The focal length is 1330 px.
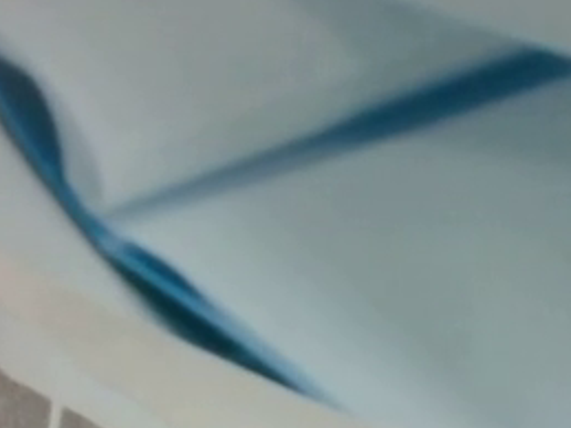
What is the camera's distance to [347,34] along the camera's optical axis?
17.8 centimetres

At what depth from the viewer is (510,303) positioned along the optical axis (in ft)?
0.545

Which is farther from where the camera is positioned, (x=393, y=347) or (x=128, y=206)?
(x=128, y=206)

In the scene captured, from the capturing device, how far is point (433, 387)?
0.576 feet

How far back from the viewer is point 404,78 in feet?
0.565

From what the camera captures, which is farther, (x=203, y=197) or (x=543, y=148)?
(x=203, y=197)

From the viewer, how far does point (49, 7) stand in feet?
0.718

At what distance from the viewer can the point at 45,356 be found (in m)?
0.239

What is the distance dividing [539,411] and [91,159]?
0.086m

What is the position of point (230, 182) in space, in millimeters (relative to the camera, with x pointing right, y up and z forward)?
(-8, 5, 195)

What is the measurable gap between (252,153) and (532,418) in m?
0.055

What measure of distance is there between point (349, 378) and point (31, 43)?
0.079 m

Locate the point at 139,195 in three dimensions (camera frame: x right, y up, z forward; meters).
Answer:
(-0.022, 0.003, 0.208)

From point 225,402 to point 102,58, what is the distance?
56mm

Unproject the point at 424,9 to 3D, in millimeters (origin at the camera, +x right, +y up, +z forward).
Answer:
(17, 25, 169)

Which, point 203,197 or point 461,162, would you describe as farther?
point 203,197

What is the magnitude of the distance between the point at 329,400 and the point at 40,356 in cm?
7.1

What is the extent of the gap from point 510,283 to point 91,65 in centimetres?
8.1

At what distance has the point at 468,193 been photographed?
16.8 centimetres

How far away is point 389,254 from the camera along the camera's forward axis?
0.178 metres

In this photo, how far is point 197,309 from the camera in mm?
203
